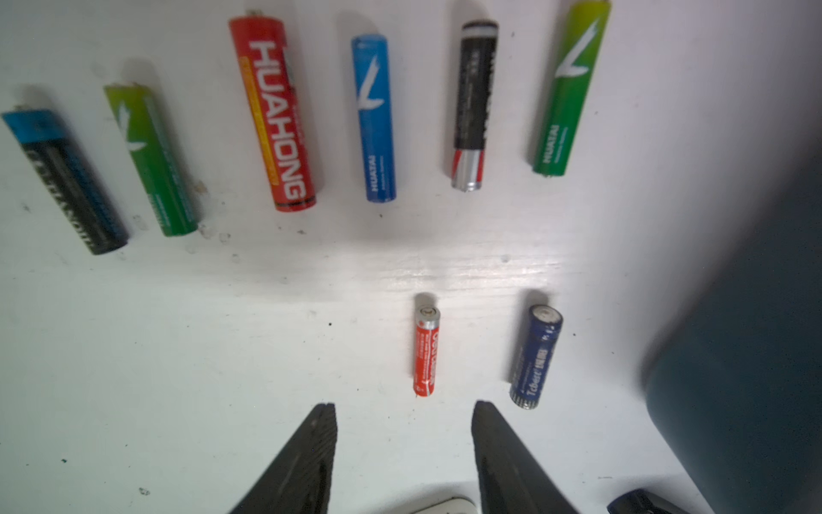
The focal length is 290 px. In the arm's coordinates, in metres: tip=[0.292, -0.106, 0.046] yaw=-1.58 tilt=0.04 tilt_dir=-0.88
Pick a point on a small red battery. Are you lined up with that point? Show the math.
Small red battery: pixel (258, 33)
Where the gripper would land: (405, 334)
Gap right in the picture ≈ -0.037 m
Gap up in the picture ≈ 0.103 m
Picture right, in the arm's axes = (cos(yaw), sin(yaw)) = (cos(-1.58), sin(-1.58)) = (-0.009, -1.000)
Picture up, in the arm's axes = (-sin(yaw), cos(yaw)) = (1.000, -0.009)
Move = gap right × picture right + gap up × picture up = -0.037 × (-0.009, -1.000) + 0.103 × (1.000, -0.009) = (0.103, 0.036) m
Goal = tip + move = (0.292, -0.106) + (0.103, 0.036) = (0.395, -0.070) m
Distance to move = √(0.103² + 0.036²) = 0.109 m
Lined up (within 0.02 m)? 0.109 ≥ 0.02, so no
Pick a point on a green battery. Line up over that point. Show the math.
Green battery: pixel (132, 102)
Where the gripper would land: (405, 334)
Gap right in the picture ≈ -0.076 m
Gap up in the picture ≈ 0.088 m
Picture right, in the arm's axes = (cos(yaw), sin(yaw)) = (cos(-1.58), sin(-1.58)) = (-0.009, -1.000)
Picture up, in the arm's axes = (-sin(yaw), cos(yaw)) = (1.000, -0.009)
Move = gap right × picture right + gap up × picture up = -0.076 × (-0.009, -1.000) + 0.088 × (1.000, -0.009) = (0.089, 0.075) m
Goal = tip + move = (0.292, -0.106) + (0.089, 0.075) = (0.381, -0.031) m
Distance to move = √(0.089² + 0.075²) = 0.116 m
Lined up before moving (within 0.02 m)? 0.116 ≥ 0.02, so no
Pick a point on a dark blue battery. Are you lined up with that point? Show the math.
Dark blue battery: pixel (369, 47)
Where the gripper would land: (405, 334)
Gap right in the picture ≈ -0.009 m
Gap up in the picture ≈ 0.101 m
Picture right, in the arm's axes = (cos(yaw), sin(yaw)) = (cos(-1.58), sin(-1.58)) = (-0.009, -1.000)
Picture up, in the arm's axes = (-sin(yaw), cos(yaw)) = (1.000, -0.009)
Move = gap right × picture right + gap up × picture up = -0.009 × (-0.009, -1.000) + 0.101 × (1.000, -0.009) = (0.101, 0.008) m
Goal = tip + move = (0.292, -0.106) + (0.101, 0.008) = (0.393, -0.098) m
Distance to move = √(0.101² + 0.008²) = 0.101 m
Lined up (within 0.02 m)? 0.101 ≥ 0.02, so no
